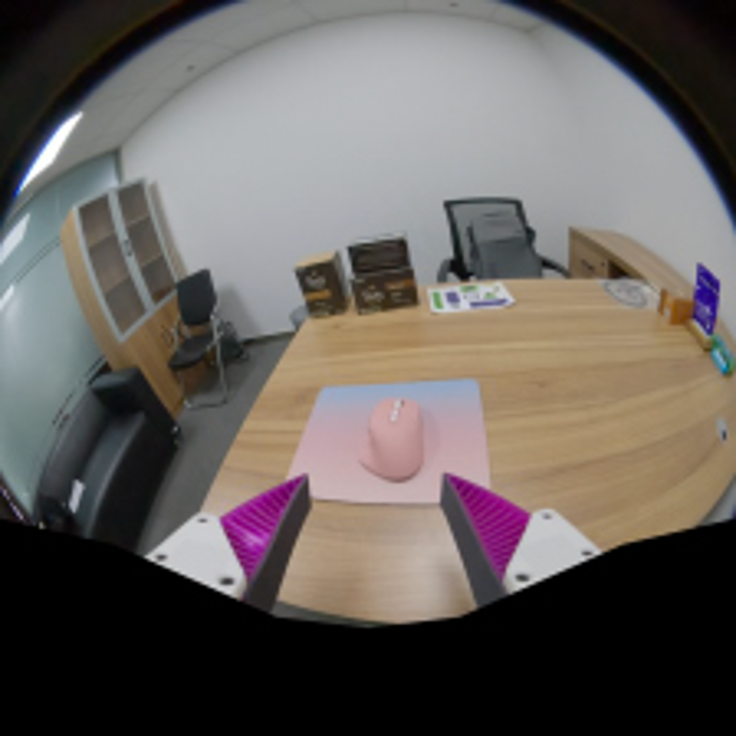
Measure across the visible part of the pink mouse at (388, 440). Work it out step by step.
Physical size ≈ 6.2 cm
Opposite edges: (369, 440), (422, 440)
Size in pixels = 422 - 369 = 53 px
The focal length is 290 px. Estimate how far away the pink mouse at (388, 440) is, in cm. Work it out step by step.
Distance from the camera = focal length × physical size / size in pixels = 290 × 6.2 / 53 = 33.9 cm
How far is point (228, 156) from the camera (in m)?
1.39
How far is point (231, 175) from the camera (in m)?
1.50
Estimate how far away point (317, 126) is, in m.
1.27
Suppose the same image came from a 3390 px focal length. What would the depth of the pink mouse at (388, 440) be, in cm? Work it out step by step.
Distance from the camera = focal length × physical size / size in pixels = 3390 × 6.2 / 53 = 396.6 cm
